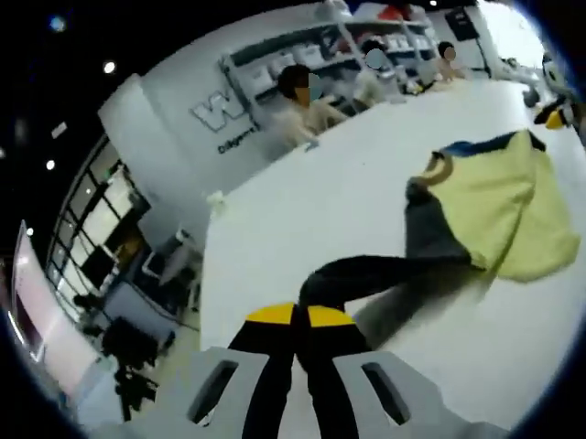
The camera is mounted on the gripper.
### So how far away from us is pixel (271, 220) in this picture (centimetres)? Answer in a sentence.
Seen from the camera, pixel (271, 220) lies at a depth of 48 cm.

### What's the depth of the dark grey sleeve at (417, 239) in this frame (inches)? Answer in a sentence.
The dark grey sleeve at (417, 239) lies at roughly 9 in from the camera.

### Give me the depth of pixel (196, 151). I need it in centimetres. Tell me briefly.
The camera is separated from pixel (196, 151) by 215 cm.

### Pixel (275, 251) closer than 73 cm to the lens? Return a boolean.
true

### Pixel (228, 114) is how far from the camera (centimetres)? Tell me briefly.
Pixel (228, 114) sits 216 cm from the camera.

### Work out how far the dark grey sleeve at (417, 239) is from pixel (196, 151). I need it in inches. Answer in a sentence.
In the real scene, the dark grey sleeve at (417, 239) and pixel (196, 151) are separated by 102 in, point to point.

